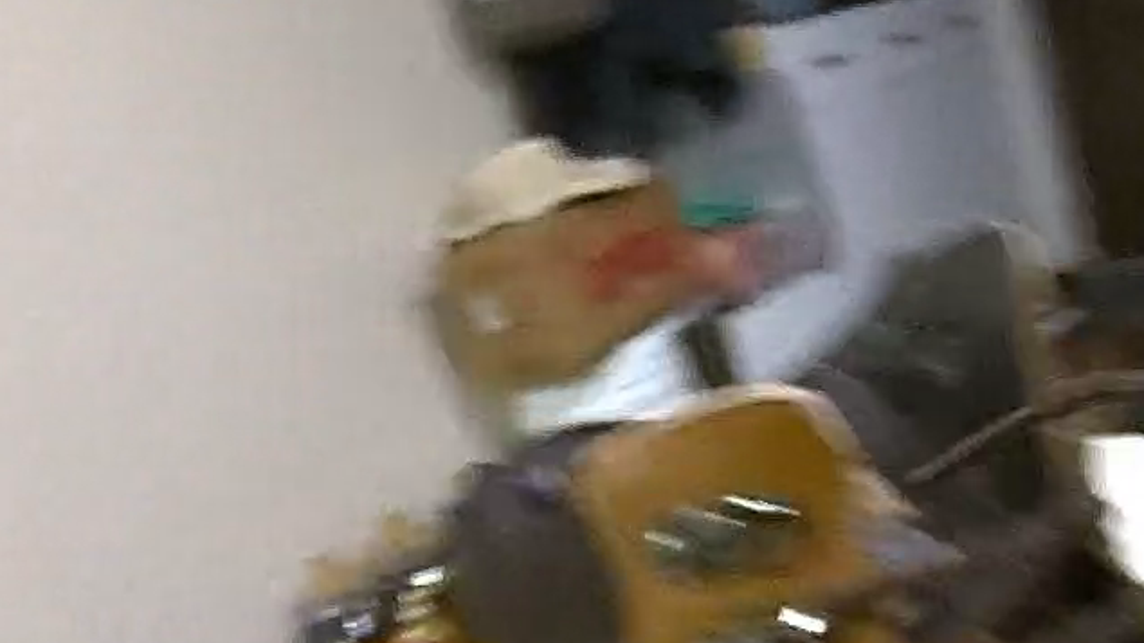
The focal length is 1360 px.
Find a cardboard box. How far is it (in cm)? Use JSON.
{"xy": [550, 294], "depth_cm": 219.3}
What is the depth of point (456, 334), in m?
2.36
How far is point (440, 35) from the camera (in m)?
2.38
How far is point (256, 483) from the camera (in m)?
2.05
